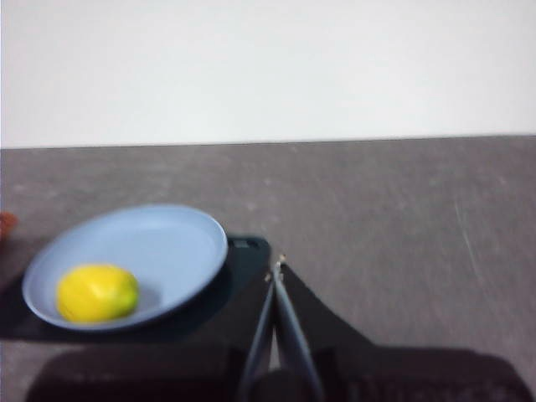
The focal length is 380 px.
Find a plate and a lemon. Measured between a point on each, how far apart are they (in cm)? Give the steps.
Plate: pixel (168, 243), depth ≈ 43.9 cm
Lemon: pixel (96, 293), depth ≈ 31.1 cm
Offset in the image plane ≈ 3.5 cm
Depth offset = 43.9 - 31.1 = 12.8 cm
Straight-line distance = √(offset in the image plane² + depth offset²) = √(3.5² + 12.8²) = 13.3 cm
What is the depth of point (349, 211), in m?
0.509
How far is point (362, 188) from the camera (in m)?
0.566
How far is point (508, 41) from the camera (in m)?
0.651
